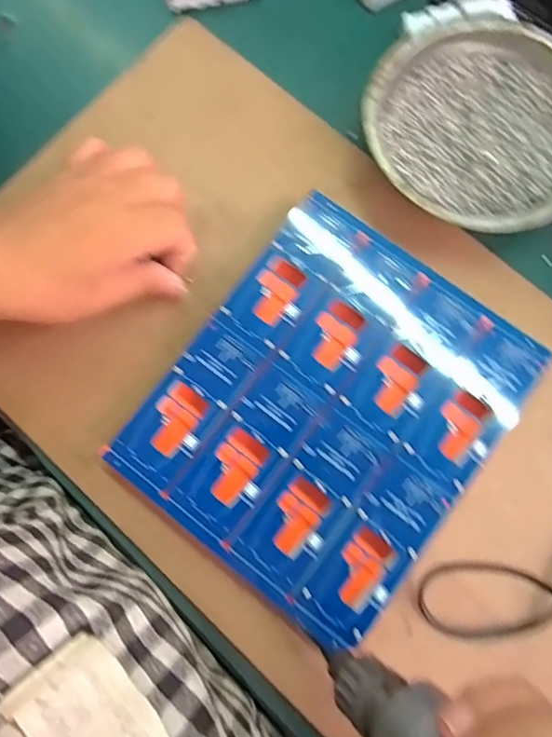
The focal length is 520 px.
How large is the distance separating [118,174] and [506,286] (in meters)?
0.231

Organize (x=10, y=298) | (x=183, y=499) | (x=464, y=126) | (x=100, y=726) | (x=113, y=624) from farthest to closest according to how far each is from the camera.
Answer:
1. (x=464, y=126)
2. (x=183, y=499)
3. (x=10, y=298)
4. (x=113, y=624)
5. (x=100, y=726)

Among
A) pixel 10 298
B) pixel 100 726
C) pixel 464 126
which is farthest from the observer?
pixel 464 126

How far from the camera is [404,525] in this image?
272 millimetres

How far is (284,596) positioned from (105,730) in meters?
0.108

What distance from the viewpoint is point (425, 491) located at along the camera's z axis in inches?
10.81

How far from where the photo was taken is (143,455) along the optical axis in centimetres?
27.6

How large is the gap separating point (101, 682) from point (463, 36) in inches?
14.41

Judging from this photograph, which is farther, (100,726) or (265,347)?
(265,347)

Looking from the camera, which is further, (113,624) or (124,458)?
(124,458)

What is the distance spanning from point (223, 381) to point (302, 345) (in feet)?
0.154

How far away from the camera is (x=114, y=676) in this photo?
19.1 centimetres

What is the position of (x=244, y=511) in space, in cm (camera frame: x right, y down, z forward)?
(-1.7, 7.4, 27.2)

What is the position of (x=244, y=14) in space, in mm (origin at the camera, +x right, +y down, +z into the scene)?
(-23, -249, 351)

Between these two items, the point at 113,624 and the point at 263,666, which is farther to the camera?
the point at 263,666

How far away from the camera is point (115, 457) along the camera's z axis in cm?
27.4

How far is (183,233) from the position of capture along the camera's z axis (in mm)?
267

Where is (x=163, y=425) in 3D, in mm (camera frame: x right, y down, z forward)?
(-61, 30, 279)

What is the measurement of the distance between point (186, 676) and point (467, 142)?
30.8cm

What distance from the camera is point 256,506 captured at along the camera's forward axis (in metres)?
0.272

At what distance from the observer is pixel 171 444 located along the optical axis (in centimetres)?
27.5

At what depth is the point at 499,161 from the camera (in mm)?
295
